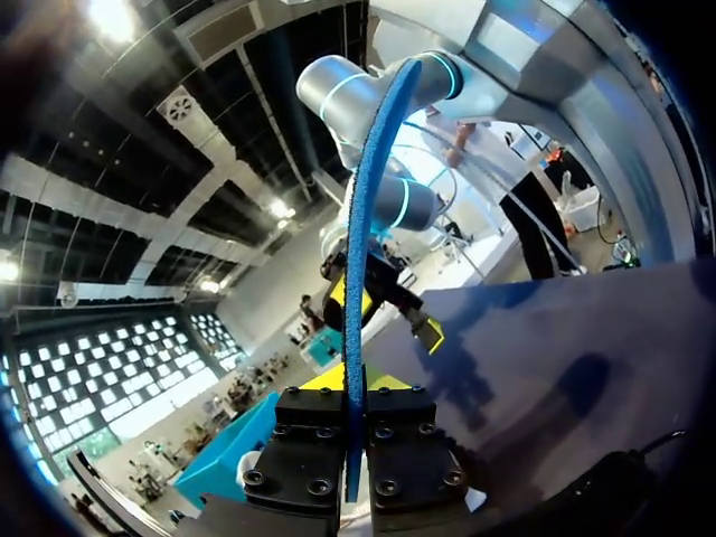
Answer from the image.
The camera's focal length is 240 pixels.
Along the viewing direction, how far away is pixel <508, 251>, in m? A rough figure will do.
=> I'd estimate 2.50 meters.
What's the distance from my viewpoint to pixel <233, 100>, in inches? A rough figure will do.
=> It's about 118 inches away.
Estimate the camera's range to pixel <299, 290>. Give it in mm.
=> Roughly 6760 millimeters.
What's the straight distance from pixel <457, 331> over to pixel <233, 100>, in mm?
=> My estimate is 4823 millimeters.
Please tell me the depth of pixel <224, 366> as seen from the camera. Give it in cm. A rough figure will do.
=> Close to 612 centimeters.
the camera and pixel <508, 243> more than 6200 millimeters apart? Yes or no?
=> no
